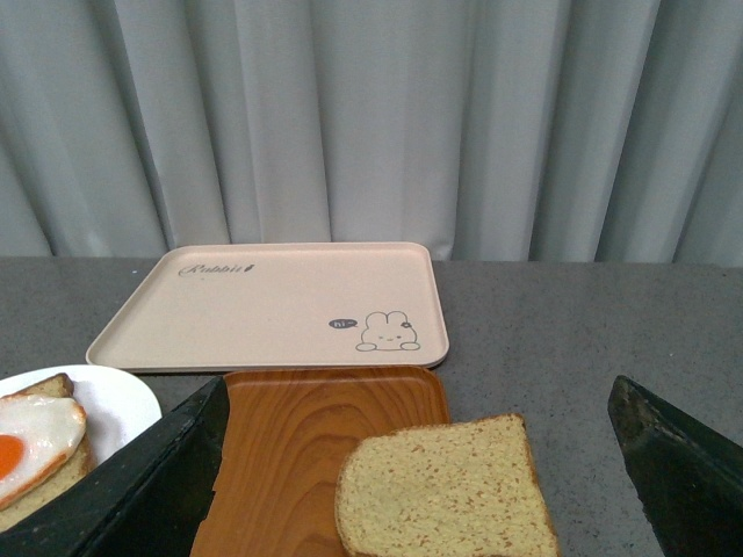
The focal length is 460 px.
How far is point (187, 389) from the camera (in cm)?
44.2
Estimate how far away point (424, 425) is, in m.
0.399
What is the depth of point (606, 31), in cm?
52.0
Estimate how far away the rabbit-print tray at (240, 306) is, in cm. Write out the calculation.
True span ≈ 37.5 cm
Opposite edges: (118, 311), (439, 302)
Span in the image = sqrt((439 - 118)^2 + (311 - 302)^2) = 321 px
Depth = focal length * true span / span in the image = 460 * 37.5 / 321 = 53.7 cm
